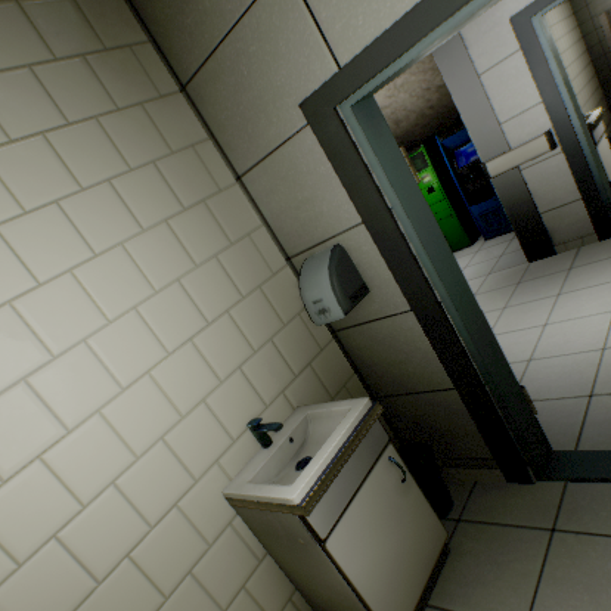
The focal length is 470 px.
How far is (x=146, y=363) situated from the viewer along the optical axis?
198 centimetres

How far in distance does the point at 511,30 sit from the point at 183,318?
3988mm

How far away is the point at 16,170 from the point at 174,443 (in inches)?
47.9

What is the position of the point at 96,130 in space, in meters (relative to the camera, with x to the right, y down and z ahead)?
(-0.89, -0.73, 2.11)

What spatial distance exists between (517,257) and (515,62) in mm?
2044

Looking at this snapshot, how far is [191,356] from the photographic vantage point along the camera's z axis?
2121mm

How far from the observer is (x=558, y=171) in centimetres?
457

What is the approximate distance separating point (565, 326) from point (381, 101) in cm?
439

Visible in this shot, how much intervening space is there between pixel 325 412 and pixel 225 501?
0.60 metres

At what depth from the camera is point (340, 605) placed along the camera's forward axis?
1967 mm

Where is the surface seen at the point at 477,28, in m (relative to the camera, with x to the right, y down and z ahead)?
(1.55, -2.46, 4.40)

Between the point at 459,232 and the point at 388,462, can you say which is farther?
the point at 459,232

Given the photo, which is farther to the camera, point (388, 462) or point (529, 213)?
point (529, 213)

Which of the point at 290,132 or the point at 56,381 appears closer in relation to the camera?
the point at 56,381

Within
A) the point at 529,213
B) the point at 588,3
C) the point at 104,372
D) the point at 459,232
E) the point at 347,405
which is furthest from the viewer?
the point at 588,3

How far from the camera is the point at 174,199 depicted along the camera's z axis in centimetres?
227

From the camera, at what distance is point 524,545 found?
6.89 ft

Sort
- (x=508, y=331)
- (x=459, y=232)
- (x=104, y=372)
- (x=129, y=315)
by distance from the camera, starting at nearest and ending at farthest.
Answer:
(x=104, y=372) → (x=129, y=315) → (x=508, y=331) → (x=459, y=232)

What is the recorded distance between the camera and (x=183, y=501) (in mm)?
1931

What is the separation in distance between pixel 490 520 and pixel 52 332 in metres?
2.22

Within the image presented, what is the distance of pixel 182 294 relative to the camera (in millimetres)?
2170

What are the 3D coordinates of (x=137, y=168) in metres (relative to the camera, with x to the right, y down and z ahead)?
(-0.74, -0.60, 2.19)

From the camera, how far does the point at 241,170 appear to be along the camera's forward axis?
249 cm
